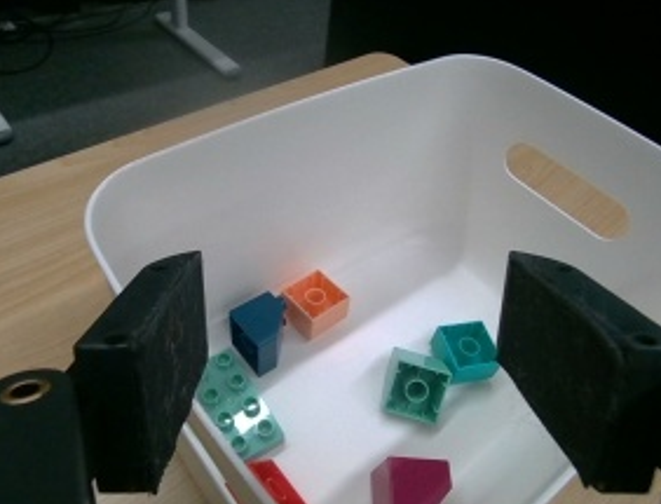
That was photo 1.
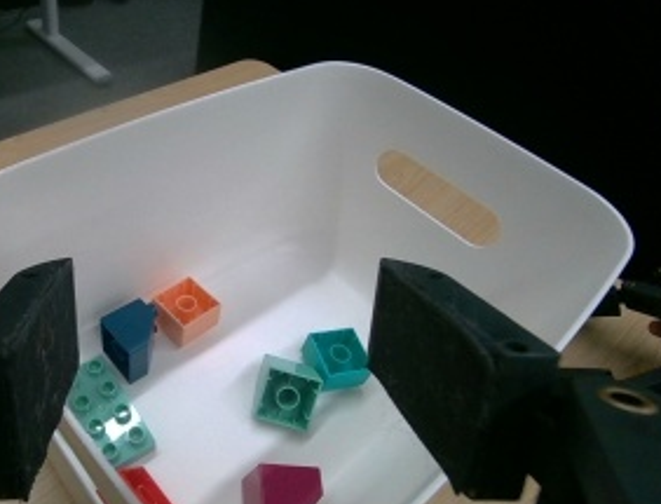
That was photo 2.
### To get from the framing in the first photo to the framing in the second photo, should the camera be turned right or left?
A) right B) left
A)

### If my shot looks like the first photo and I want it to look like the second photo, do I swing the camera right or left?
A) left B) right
B)

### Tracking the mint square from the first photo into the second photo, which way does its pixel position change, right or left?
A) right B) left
B)

